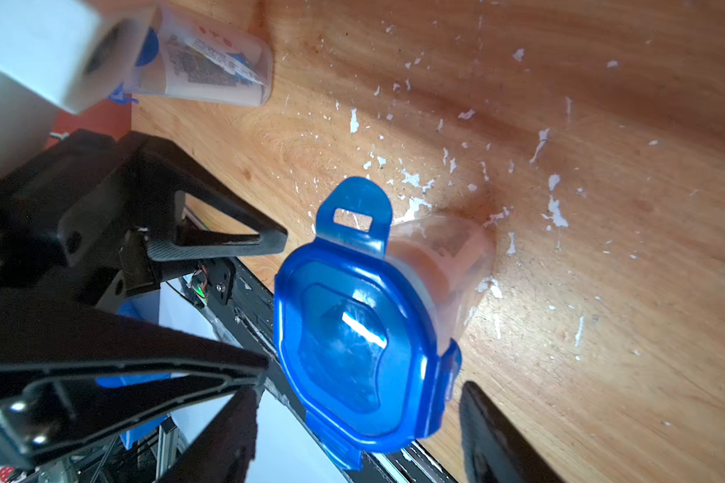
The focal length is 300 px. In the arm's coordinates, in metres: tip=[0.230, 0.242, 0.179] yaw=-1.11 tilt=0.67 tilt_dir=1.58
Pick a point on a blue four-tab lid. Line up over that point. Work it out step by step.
Blue four-tab lid: pixel (370, 377)
Going straight down, the gripper lands at: (401, 358)
Gap right in the picture: about -0.013 m
Gap up in the picture: about -0.013 m
Picture right, in the arm's axes = (cos(yaw), sin(yaw)) = (cos(-1.11), sin(-1.11)) = (0.445, -0.896)
Picture up, in the arm's axes = (-sin(yaw), cos(yaw)) = (0.896, 0.445)
Move = gap right * picture right + gap up * picture up = -0.013 * (0.445, -0.896) + (-0.013) * (0.896, 0.445) = (-0.017, 0.006) m
Target = tip + move = (0.230, 0.242) + (-0.017, 0.006) = (0.213, 0.248) m
Distance to move = sqrt((-0.017)^2 + 0.006^2) = 0.018 m
Lined up already (within 0.02 m)? 0.018 < 0.02, so yes
